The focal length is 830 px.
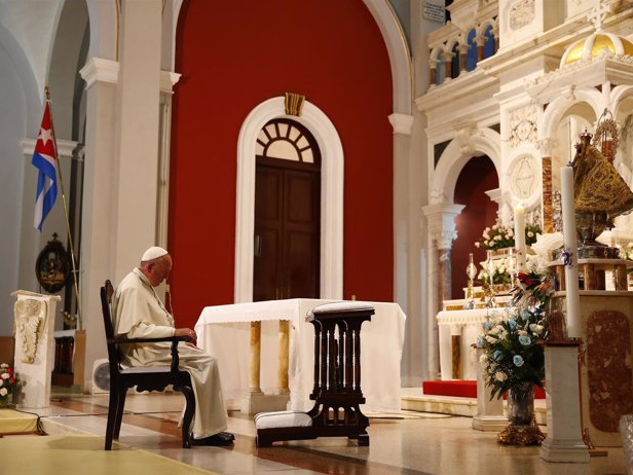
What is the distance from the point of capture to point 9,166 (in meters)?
14.2

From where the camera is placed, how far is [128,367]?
4924mm

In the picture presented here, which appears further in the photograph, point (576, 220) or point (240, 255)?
point (240, 255)

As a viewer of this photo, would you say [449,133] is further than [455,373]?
Yes

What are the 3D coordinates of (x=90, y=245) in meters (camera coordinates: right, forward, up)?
(-2.72, 10.04, -0.09)

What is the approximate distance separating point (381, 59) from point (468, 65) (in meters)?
1.31

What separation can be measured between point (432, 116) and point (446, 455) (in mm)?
8751

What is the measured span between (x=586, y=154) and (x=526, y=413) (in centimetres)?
164

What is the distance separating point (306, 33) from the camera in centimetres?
1205

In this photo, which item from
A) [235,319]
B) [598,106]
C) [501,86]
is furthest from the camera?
[501,86]

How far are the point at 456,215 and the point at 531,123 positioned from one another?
2.97m

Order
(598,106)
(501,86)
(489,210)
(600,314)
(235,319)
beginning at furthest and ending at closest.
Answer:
(489,210), (501,86), (598,106), (235,319), (600,314)

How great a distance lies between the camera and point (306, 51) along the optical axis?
12.0m

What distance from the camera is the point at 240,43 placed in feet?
37.6

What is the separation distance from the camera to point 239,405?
7.85 metres

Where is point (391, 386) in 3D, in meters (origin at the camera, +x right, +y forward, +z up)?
(0.57, 6.37, -1.14)

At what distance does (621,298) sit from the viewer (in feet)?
15.7

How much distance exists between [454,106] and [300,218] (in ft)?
9.07

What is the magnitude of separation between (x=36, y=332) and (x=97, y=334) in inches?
99.7

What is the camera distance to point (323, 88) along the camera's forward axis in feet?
39.7

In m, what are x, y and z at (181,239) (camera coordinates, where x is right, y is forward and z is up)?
(-1.74, 10.72, -0.02)

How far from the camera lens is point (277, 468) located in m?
3.95
